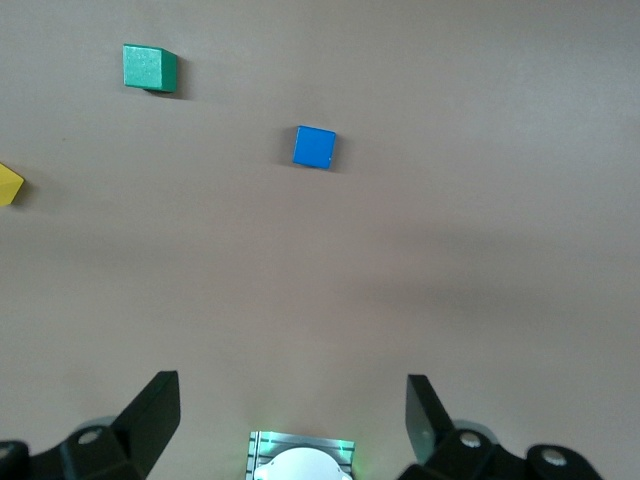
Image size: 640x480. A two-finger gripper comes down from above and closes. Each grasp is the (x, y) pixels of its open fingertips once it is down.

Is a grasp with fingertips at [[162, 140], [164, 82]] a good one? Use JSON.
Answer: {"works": false, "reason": "finger_hits_object"}

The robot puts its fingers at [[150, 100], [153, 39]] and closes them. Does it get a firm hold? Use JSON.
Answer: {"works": true}

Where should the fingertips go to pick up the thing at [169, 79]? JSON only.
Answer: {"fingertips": [[153, 45], [153, 94]]}

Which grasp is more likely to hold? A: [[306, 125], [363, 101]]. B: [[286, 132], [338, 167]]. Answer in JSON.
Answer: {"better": "B", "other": "finger_hits_object"}

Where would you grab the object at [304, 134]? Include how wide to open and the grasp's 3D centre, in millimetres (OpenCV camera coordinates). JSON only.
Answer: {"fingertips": [[289, 141], [339, 150]], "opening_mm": 72, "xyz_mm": [-12, -134, 546]}

